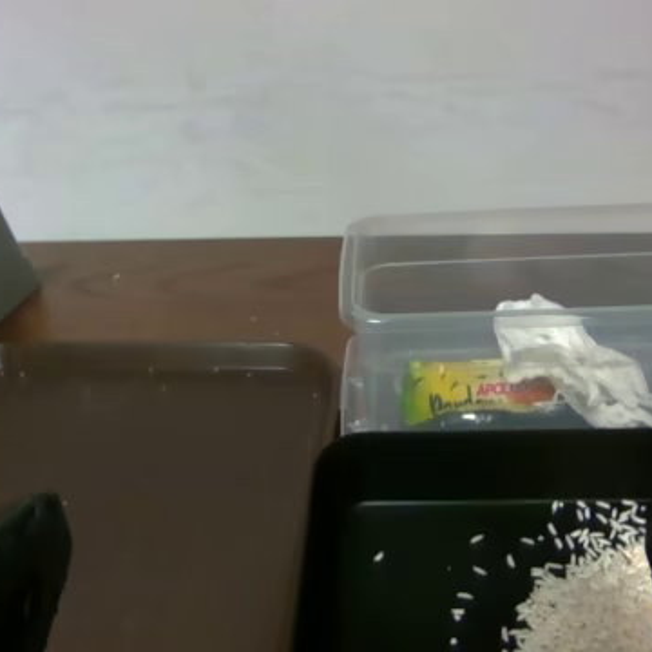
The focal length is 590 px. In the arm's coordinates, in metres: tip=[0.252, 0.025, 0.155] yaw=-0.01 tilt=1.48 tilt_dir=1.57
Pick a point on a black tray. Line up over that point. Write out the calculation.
Black tray: at (417, 489)
Going straight down, the gripper lands: below the picture
Error right in the picture ≈ 0.024 m
Error up in the picture ≈ 0.158 m
Picture right, in the arm's axes = (cos(yaw), sin(yaw)) = (cos(-0.01), sin(-0.01)) = (1.000, -0.010)
Picture up, in the arm's axes = (-sin(yaw), cos(yaw)) = (0.010, 1.000)
Move = error right · picture right + error up · picture up = 0.024 · (1.000, -0.010) + 0.158 · (0.010, 1.000) = (0.026, 0.158) m
New position = tip + move = (0.252, 0.025) + (0.026, 0.158) = (0.278, 0.183) m
Length of the move = √(0.026² + 0.158²) = 0.160 m
Lined up to begin with (within 0.02 m)? 0.160 ≥ 0.02, so no
